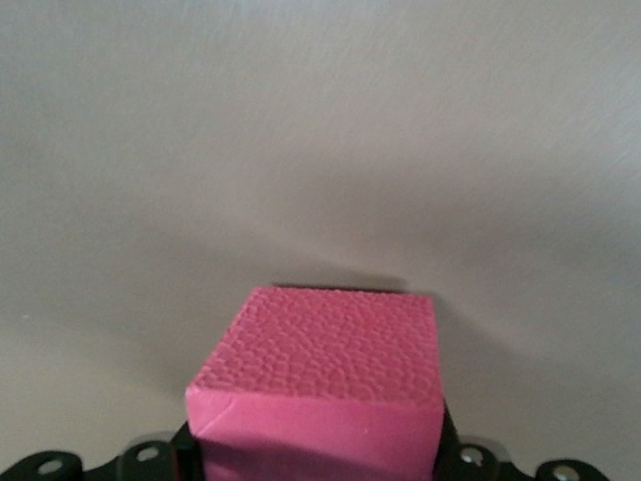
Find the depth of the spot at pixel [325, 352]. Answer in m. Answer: 0.129
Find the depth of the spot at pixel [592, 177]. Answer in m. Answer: 0.158
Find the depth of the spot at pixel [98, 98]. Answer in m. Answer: 0.173
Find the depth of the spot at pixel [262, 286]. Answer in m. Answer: 0.168
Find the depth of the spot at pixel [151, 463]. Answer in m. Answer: 0.113
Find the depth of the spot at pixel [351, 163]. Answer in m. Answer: 0.168
